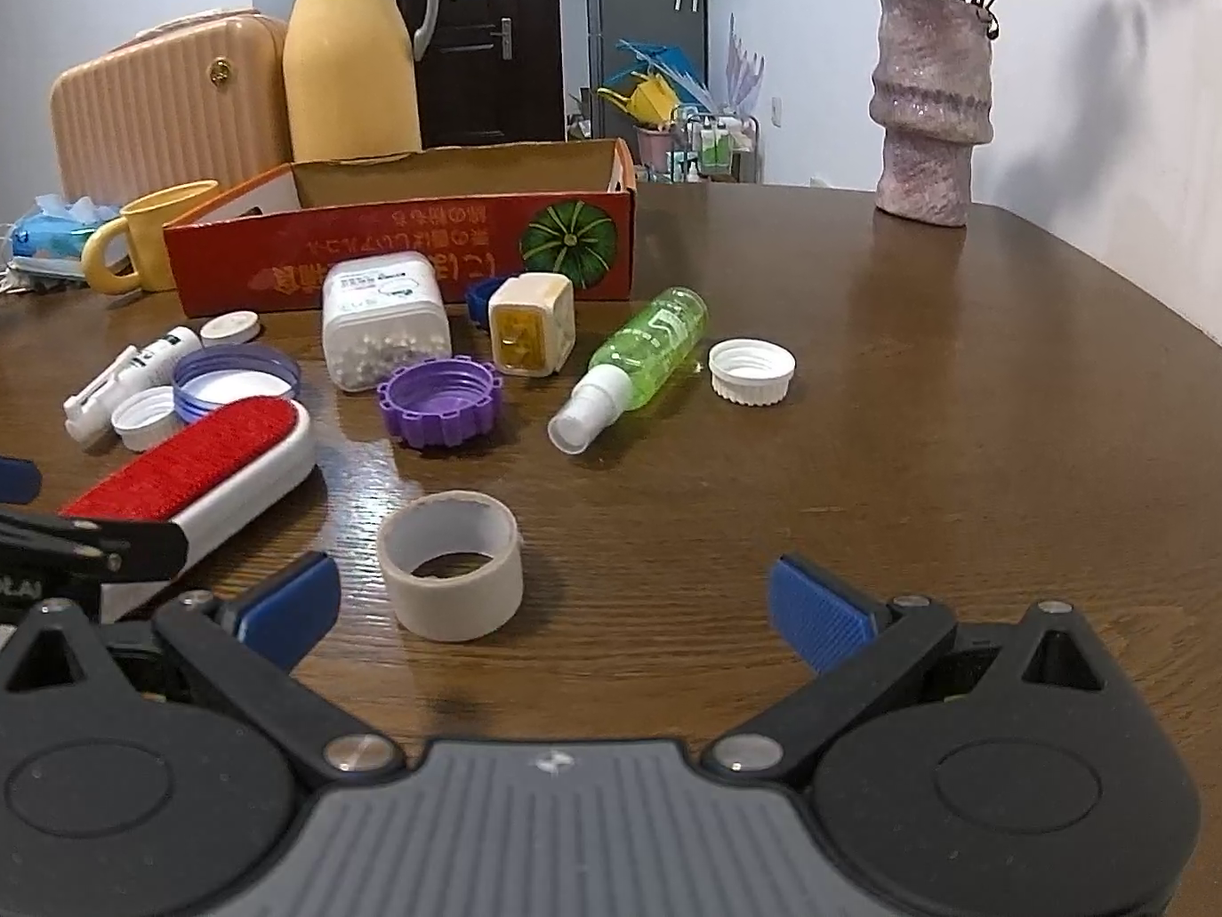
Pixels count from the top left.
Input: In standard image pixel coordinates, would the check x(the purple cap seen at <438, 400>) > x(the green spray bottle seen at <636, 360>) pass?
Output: no
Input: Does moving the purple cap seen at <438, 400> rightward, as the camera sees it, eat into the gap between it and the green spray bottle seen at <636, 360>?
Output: yes
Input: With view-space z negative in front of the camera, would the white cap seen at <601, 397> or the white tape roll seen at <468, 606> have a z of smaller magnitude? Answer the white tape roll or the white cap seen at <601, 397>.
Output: the white tape roll
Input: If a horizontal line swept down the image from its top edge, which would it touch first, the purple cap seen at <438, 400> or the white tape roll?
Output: the purple cap
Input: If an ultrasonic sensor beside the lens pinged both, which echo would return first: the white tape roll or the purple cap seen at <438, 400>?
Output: the white tape roll
